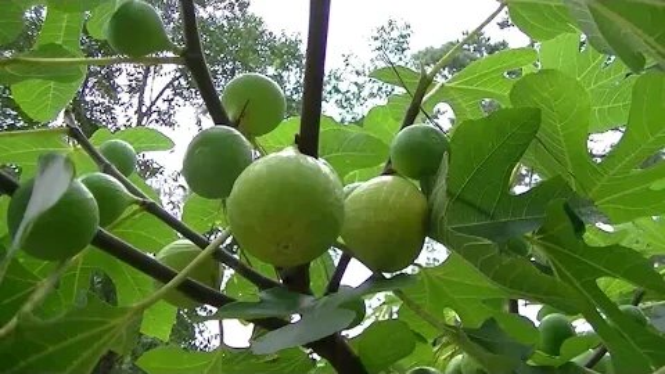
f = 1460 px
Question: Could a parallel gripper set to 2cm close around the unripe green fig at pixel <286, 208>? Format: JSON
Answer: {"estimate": false}

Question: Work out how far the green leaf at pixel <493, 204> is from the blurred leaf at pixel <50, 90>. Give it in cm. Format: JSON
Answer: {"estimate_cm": 29.8}

